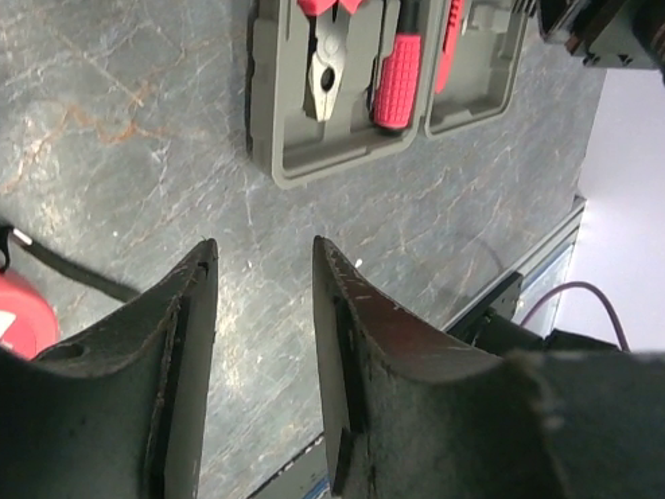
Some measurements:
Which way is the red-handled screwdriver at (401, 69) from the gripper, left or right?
right

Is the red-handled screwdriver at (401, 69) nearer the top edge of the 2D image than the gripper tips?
yes

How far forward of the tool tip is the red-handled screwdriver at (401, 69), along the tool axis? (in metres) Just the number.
0.156

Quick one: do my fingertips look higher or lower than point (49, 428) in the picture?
higher

